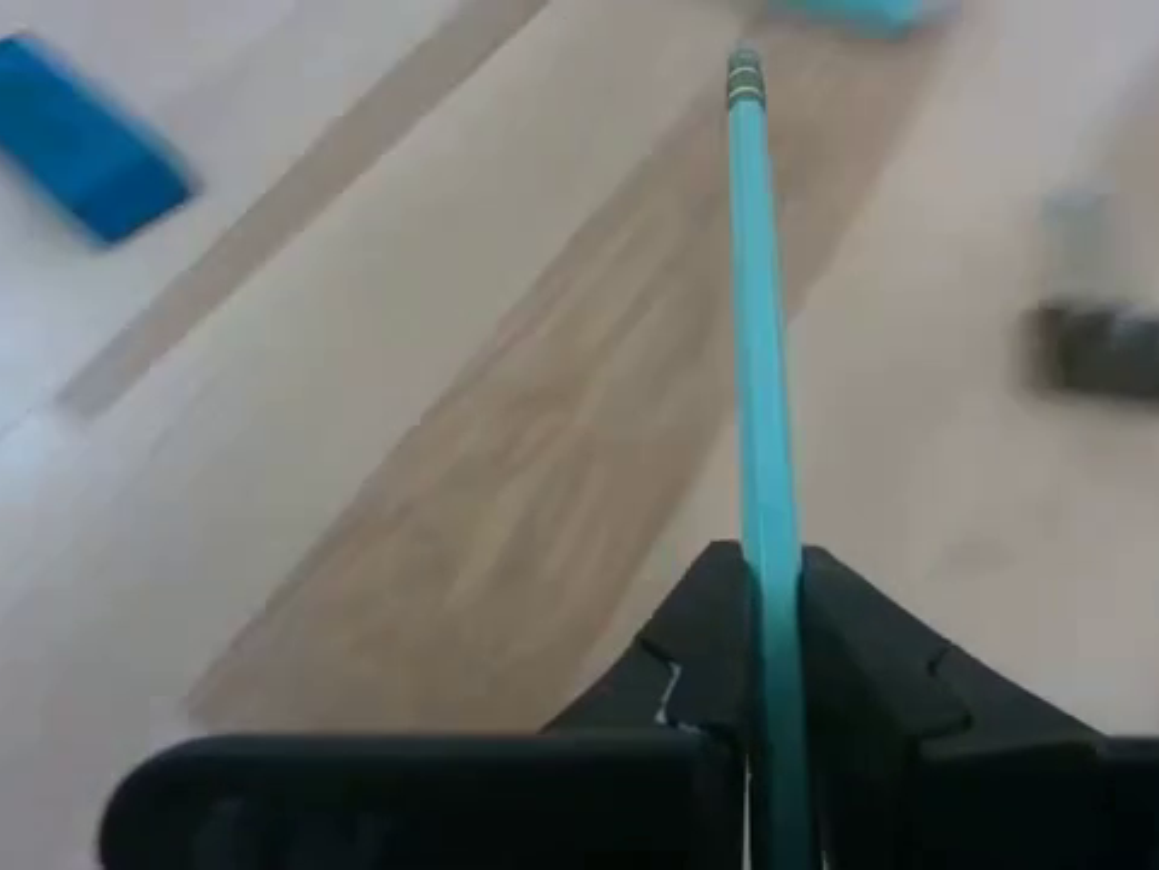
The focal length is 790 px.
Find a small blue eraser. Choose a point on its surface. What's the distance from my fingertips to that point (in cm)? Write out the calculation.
Where the fingertips would meet: pixel (772, 575), depth ≈ 10.9 cm
Small blue eraser: pixel (92, 158), depth ≈ 14.1 cm
Ahead = object depth − fingertip depth = 14.1 − 10.9 = 3.2 cm
Right of the fingertips ≈ -12.0 cm
Down from the fingertips ≈ -7.0 cm
Distance = √(ahead² + right² + down²) = √(3.2² + (-12.0)² + (-7.0)²) = 14.3 cm
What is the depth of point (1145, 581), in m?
0.142
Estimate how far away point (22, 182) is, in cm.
14.4
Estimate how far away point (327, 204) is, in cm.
15.2
